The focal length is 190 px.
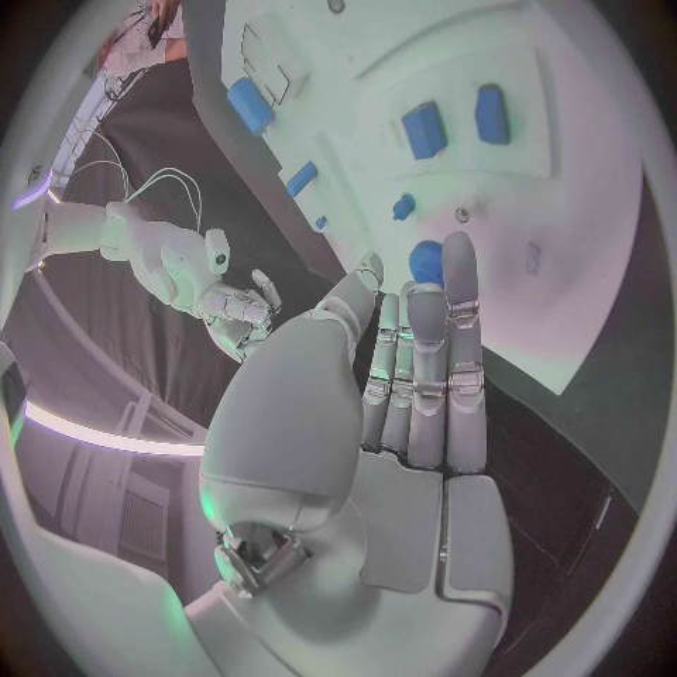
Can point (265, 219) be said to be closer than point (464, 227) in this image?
No

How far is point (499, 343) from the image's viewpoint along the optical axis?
166mm

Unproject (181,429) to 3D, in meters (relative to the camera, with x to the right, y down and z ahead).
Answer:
(-2.182, 0.955, 1.958)

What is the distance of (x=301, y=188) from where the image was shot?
0.608 ft

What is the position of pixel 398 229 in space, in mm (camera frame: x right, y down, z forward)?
(62, -99, 191)

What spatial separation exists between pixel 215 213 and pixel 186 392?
40.65 inches

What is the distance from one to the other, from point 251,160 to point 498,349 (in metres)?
0.552

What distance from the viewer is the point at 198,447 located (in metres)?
1.457

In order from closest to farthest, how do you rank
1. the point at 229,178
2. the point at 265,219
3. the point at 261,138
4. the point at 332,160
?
the point at 332,160 < the point at 261,138 < the point at 229,178 < the point at 265,219

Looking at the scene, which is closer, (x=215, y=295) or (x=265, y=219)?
(x=215, y=295)

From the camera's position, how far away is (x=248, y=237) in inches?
39.68

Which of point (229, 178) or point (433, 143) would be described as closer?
point (433, 143)

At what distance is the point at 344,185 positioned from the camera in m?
0.189

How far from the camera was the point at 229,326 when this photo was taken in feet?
0.930

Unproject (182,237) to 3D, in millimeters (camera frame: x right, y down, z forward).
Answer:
(-262, -138, 233)

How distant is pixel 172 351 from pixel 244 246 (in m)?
0.772

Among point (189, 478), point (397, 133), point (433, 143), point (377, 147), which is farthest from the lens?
point (189, 478)

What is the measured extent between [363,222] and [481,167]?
0.166 metres

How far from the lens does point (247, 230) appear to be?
0.983 meters

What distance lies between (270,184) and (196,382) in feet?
4.328

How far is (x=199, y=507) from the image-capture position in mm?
1272

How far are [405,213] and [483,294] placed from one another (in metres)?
0.095

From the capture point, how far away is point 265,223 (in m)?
1.014
